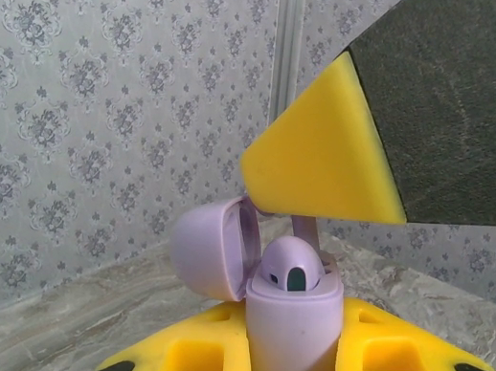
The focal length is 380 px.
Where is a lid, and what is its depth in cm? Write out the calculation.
Location: (206, 250)
Endpoints: (215, 203), (215, 298)
Size in pixels = 298 - 203 = 95 px
Physical size ~ 2.0 cm
Depth = focal length * physical size / size in pixels = 380 * 2.0 / 95 = 8.0 cm
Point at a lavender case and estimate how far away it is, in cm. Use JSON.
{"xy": [292, 330], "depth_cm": 6.9}
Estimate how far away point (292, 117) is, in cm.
7.6
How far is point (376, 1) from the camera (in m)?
0.72
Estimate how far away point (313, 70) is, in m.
0.83
